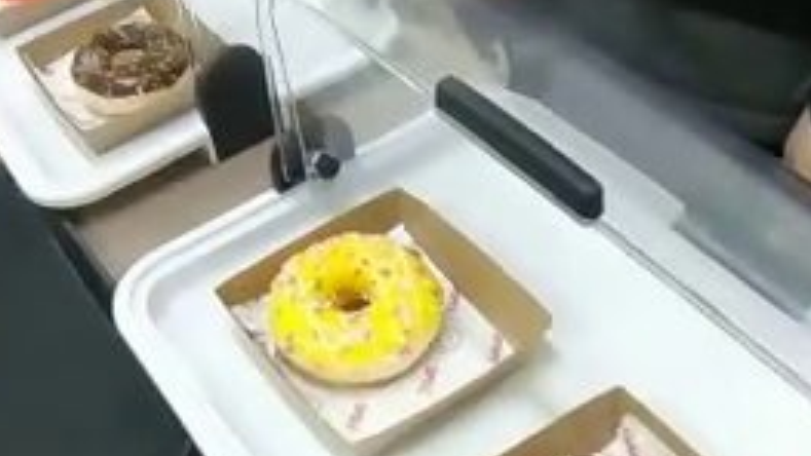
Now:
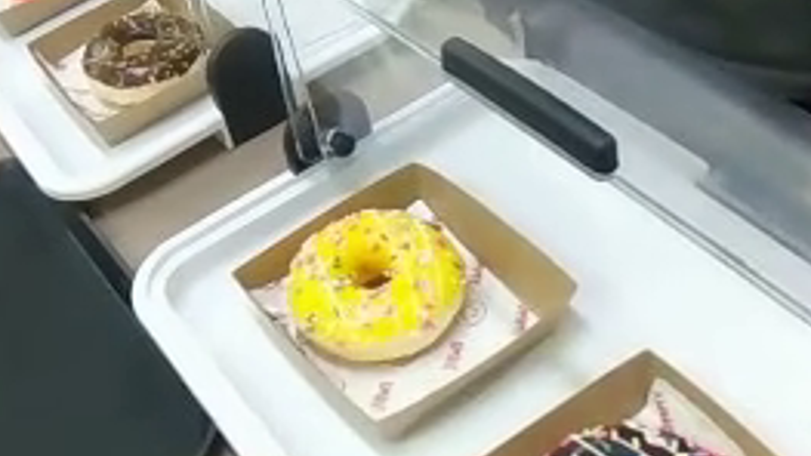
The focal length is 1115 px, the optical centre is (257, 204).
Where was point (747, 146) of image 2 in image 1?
[730, 198]
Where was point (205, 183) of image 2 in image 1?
[189, 196]
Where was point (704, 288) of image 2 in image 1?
[676, 326]
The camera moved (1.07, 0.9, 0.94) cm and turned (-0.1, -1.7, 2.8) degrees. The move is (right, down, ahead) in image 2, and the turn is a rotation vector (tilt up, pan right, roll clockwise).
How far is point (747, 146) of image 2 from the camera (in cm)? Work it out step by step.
In image 1: (730, 198)
Lens distortion: too large to triangulate
Estimated depth ~ 37.3 cm
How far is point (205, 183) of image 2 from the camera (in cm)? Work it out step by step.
In image 1: (189, 196)
Lens distortion: small
With the camera's turn undone = (189, 196) rotated by (0.1, 1.7, -2.8) degrees = (222, 197)
Shift in x = 222 - 205 = 17 px
Pixels from centre = 222 - 257 = -35 px
Depth = (focal length * move right - pixels from centre * move ahead) / shift = (1115 * 1.07 - (-35) * 0.94) / 17 = (1193.05 - (-32.9)) / 17 = 1225.95 / 17 = 72.1 cm
